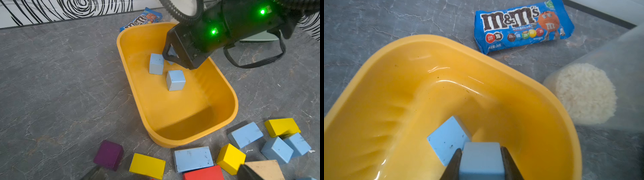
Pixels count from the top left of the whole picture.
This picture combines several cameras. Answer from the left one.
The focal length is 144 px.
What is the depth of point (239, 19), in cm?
15.8
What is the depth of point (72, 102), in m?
0.262
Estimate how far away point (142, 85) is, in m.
0.300
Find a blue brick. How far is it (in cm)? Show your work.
Pixel: (192, 157)
Edges: (174, 162), (211, 155)
Size in the image = √((211 − 174)² + (162 − 155)²) = 38 px
Real size ≈ 6.1 cm
Distance from the camera = focal length × real size ÷ size in the image = 144 × 6.1 ÷ 38 = 23.1 cm
